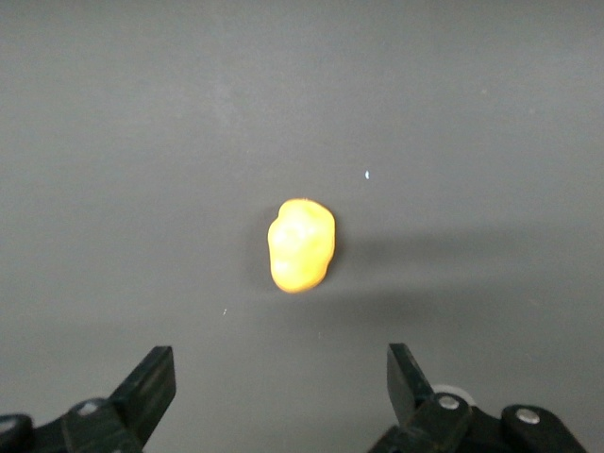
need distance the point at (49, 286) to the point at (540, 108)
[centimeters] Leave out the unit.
56
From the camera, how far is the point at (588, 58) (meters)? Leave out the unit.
0.36
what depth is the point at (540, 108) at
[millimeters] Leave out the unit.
365
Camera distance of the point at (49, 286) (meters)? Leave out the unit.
0.41
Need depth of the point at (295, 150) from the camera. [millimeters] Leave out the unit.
378
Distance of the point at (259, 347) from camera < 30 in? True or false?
True
